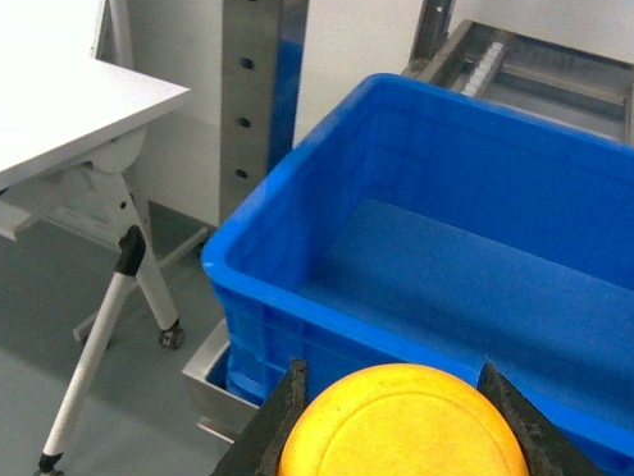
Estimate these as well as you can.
Which is at a greater distance from the camera, the spot at pixel x=277, y=265 or the yellow button at x=402, y=472?
Answer:
The spot at pixel x=277, y=265
Can you tell me whether the spot at pixel x=463, y=232 or the blue box at x=292, y=169 is closer to the camera?
Answer:
The blue box at x=292, y=169
What is the distance between the camera and the spot at pixel x=585, y=118? Measure in centimetres.
Answer:
104.1 cm
What's the 3D distance the yellow button at x=402, y=472 to the spot at pixel x=439, y=206? Measure in centimetres.
Answer:
54.8 cm
Which one is more in the foreground, the spot at pixel x=509, y=73 or the spot at pixel x=439, y=206?
Answer:
The spot at pixel x=439, y=206
How far away does the spot at pixel x=334, y=285 sit from the point where this was shot? Measure in centimetres.
Answer:
53.4 cm
What's the depth to the spot at pixel x=550, y=169? Measure in centimetres.
Answer:
50.7 cm
Give an estimate of the distance between the blue box at x=292, y=169 and the spot at pixel x=550, y=169. Measure in centimetres.
Answer:
27.2 cm
